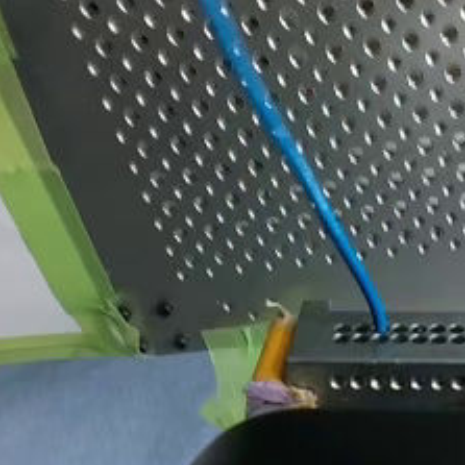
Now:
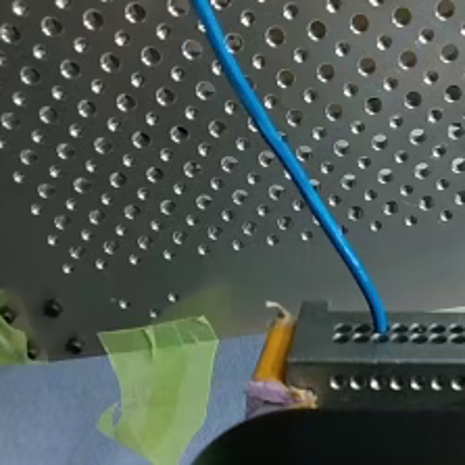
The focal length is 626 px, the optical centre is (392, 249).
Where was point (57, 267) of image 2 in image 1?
[172, 274]
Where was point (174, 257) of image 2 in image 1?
[274, 267]
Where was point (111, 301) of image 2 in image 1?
[216, 303]
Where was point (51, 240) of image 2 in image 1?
[169, 251]
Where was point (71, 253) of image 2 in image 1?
[186, 262]
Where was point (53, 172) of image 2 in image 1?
[177, 192]
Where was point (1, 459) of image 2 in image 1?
[98, 443]
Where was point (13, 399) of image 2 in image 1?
[113, 389]
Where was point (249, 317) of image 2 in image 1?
hidden
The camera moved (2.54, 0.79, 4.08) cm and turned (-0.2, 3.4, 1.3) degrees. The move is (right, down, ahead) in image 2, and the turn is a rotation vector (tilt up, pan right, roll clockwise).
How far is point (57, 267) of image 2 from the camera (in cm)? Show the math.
Same point in image 1: (172, 274)
Lens distortion: small
With the camera's turn undone = (172, 274) rotated by (0.2, -3.4, -1.3) degrees = (130, 278)
Shift in x = 130 - 57 = 73 px
Pixels from centre = 130 - 392 = -262 px
Depth = (focal length * move right - pixels from centre * move ahead) / shift = (626 * 2.54 - (-262) * 4.08) / 73 = (1590.04 - (-1068.96)) / 73 = 2659 / 73 = 36.4 cm
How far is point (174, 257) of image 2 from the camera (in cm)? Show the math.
Same point in image 1: (274, 267)
Lens distortion: small
With the camera's turn undone = (274, 267) rotated by (0.2, -3.4, -1.3) degrees = (235, 268)
Shift in x = 235 - 174 = 61 px
Pixels from centre = 235 - 392 = -157 px
Depth = (focal length * move right - pixels from centre * move ahead) / shift = (626 * 2.54 - (-157) * 4.08) / 61 = (1590.04 - (-640.56)) / 61 = 2230.6 / 61 = 36.6 cm
